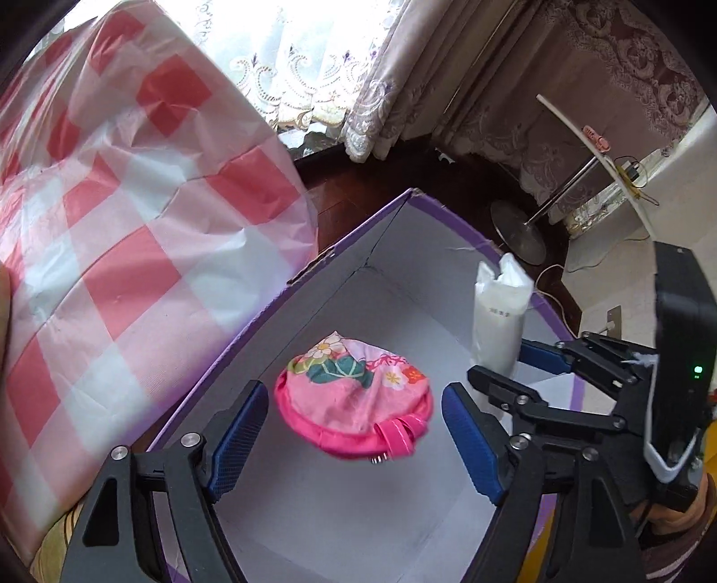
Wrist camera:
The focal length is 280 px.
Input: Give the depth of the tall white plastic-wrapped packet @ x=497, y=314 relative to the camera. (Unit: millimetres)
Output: 133mm
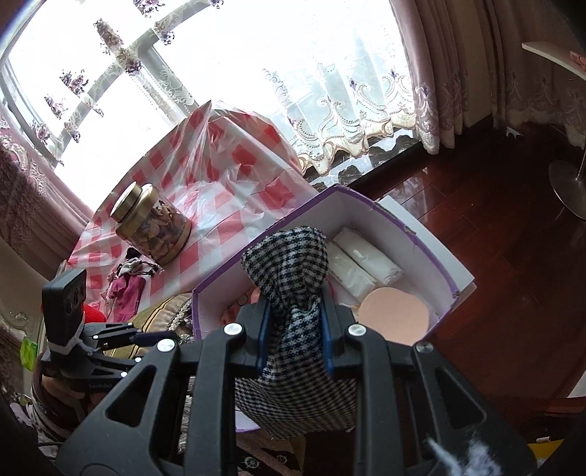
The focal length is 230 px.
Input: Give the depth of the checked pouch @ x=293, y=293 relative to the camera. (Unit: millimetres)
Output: 97mm
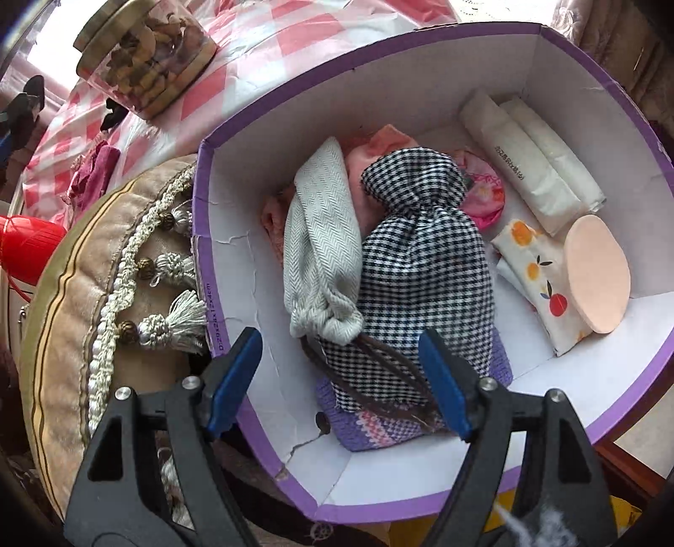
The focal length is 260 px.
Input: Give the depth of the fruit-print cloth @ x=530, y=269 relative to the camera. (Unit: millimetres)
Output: 159mm
